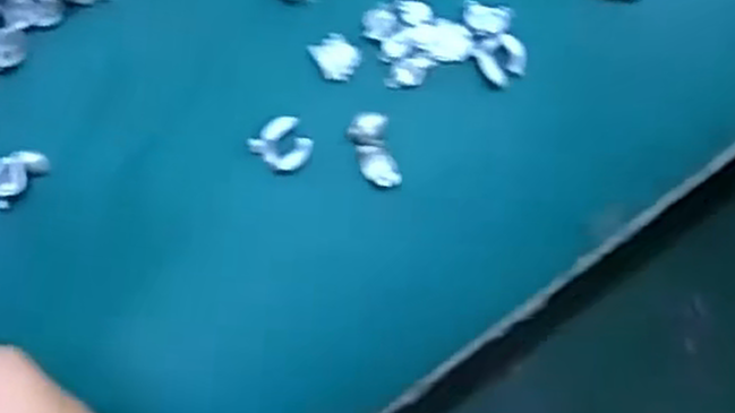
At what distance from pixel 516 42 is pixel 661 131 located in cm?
5.7

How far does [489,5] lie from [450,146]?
49 millimetres

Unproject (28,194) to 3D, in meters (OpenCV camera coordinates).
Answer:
(-0.104, -0.004, 0.272)

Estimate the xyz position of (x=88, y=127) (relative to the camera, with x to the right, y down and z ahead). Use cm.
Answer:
(-8.8, -2.5, 28.0)

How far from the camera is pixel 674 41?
0.302m

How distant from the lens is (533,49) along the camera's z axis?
295 mm

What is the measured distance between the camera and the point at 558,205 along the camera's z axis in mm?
291

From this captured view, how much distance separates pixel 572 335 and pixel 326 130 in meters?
0.806

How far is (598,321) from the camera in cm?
103.4

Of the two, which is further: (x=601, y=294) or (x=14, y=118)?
(x=601, y=294)

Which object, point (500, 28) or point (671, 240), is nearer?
point (500, 28)

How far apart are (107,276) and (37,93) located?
0.062 meters

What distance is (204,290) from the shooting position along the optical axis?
0.282m

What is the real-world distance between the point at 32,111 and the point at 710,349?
91.4 centimetres

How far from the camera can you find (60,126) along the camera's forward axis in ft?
0.915

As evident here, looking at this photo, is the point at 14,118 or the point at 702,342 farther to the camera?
the point at 702,342

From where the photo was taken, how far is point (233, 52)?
0.287 metres

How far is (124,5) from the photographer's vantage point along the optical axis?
0.935ft

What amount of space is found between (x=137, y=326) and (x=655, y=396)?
86.9cm

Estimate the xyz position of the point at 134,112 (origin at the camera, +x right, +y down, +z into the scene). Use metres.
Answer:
(-0.074, -0.030, 0.283)

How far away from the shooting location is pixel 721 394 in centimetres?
101.5
